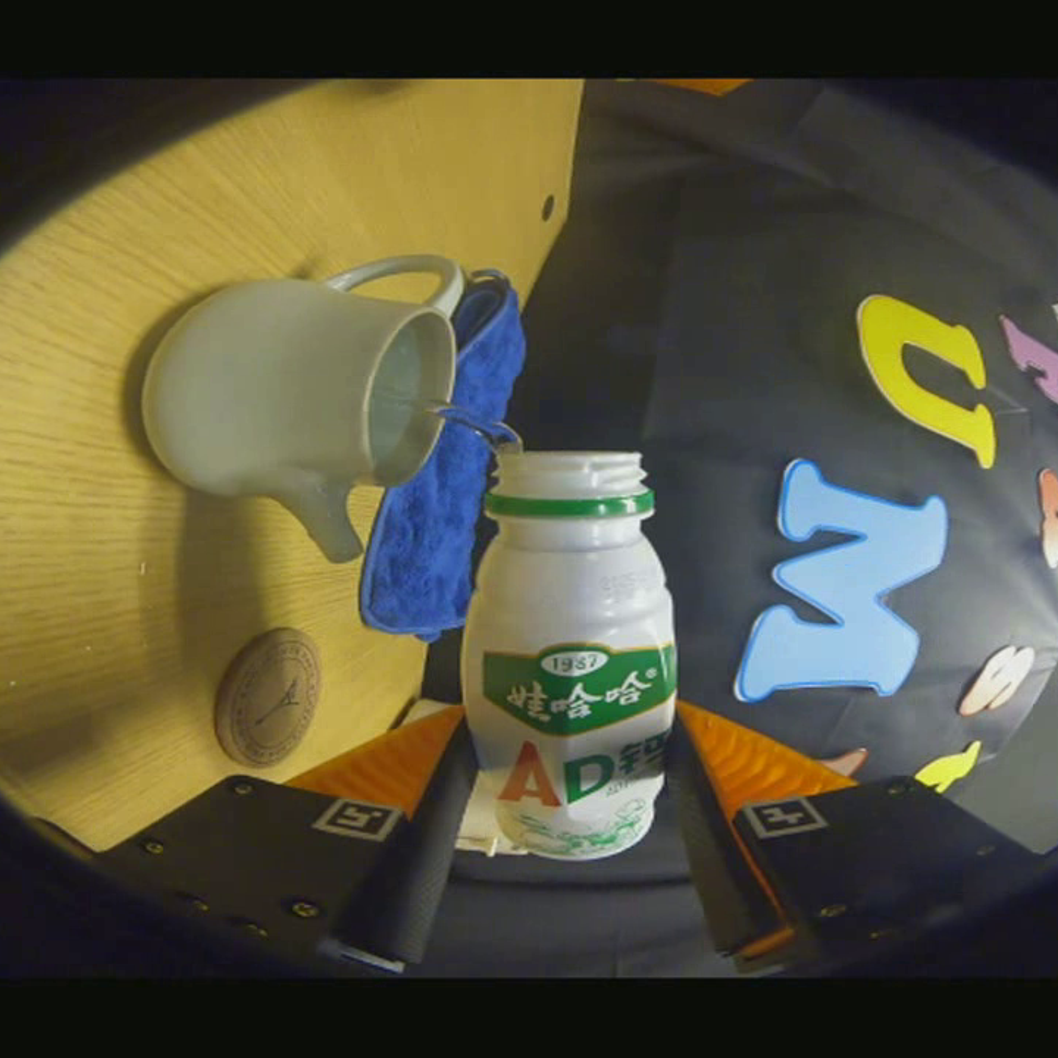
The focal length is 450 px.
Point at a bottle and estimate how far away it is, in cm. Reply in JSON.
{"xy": [569, 641], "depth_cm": 9.7}
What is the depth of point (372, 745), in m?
0.11
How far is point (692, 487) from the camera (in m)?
0.46
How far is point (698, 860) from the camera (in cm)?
7.7
